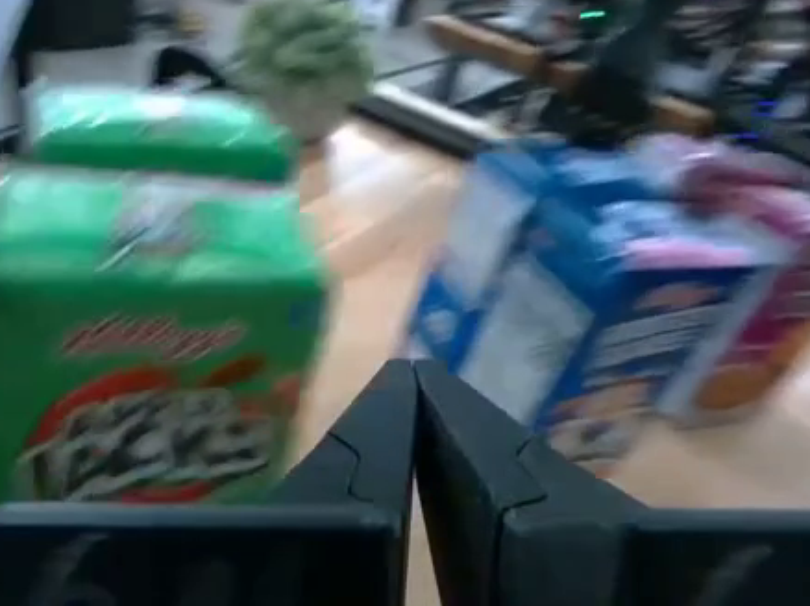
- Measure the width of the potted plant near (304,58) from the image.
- approximately 13.3 cm
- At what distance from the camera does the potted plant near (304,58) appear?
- approximately 56.4 cm
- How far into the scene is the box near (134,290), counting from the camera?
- approximately 11.7 cm
